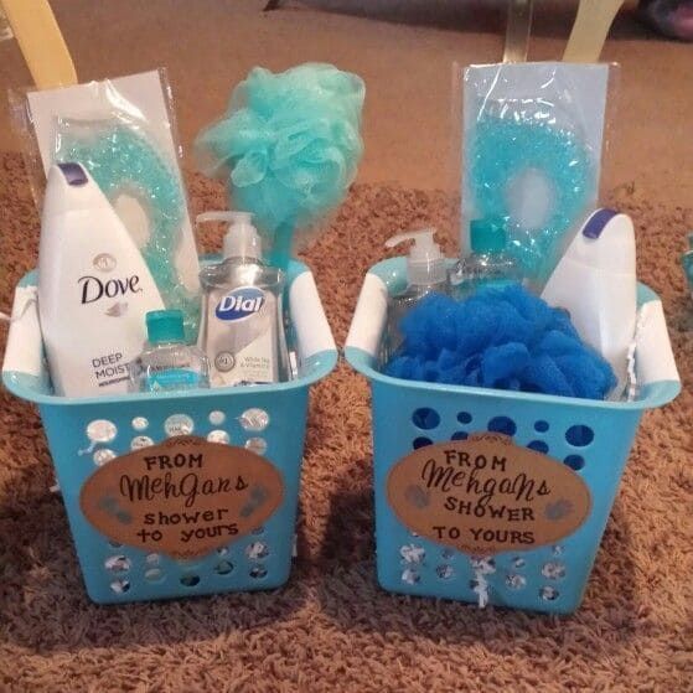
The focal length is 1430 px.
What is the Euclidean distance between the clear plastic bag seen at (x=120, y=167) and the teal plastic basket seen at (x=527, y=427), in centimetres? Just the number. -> 42.0
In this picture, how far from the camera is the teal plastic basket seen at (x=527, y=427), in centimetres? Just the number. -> 106.6
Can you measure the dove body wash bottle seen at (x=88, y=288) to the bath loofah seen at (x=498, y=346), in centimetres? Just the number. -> 33.3
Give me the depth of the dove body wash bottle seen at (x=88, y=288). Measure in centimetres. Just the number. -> 114.4
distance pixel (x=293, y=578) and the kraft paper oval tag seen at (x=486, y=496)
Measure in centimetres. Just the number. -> 20.2
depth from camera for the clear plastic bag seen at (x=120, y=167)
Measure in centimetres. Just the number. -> 121.9
